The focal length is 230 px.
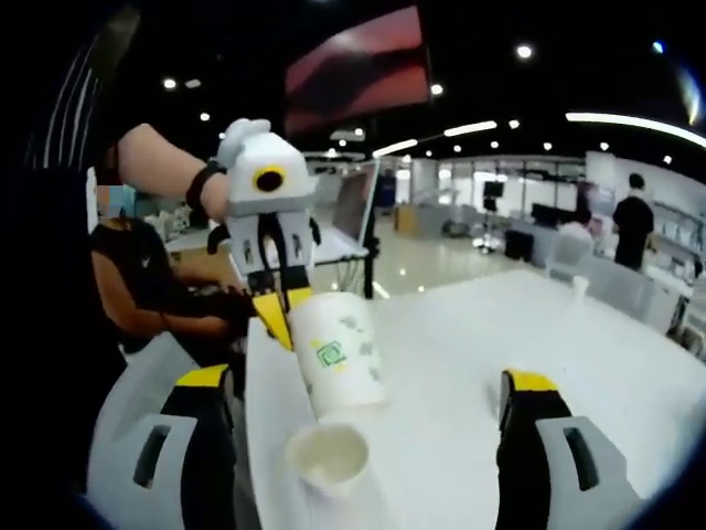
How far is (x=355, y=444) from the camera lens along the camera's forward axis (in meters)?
0.171

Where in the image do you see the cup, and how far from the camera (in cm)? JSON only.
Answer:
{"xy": [337, 359], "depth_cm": 13.4}

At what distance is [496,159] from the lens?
4709 mm

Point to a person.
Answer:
(143, 276)

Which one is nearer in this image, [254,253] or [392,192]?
[254,253]

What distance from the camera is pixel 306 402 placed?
1.069ft

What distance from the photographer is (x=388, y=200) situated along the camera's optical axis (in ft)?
17.997

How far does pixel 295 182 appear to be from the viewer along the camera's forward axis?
186 millimetres

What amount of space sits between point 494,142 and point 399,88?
18.593 feet

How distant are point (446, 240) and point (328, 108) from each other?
16.623 ft

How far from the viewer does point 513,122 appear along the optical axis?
2874 millimetres

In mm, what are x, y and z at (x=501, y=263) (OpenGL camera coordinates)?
(2474, 99, -3732)

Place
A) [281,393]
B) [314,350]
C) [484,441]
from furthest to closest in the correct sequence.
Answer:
1. [281,393]
2. [484,441]
3. [314,350]

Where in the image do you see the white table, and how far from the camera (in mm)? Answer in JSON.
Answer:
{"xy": [463, 331], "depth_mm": 518}

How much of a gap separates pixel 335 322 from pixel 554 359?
0.527 m

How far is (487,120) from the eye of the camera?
3.241m

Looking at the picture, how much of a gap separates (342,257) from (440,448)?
0.476m

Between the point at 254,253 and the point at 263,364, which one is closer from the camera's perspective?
the point at 254,253

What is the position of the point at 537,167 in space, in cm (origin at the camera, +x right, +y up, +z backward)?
(406.8, 238.9, -400.2)

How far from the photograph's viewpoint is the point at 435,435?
0.857ft
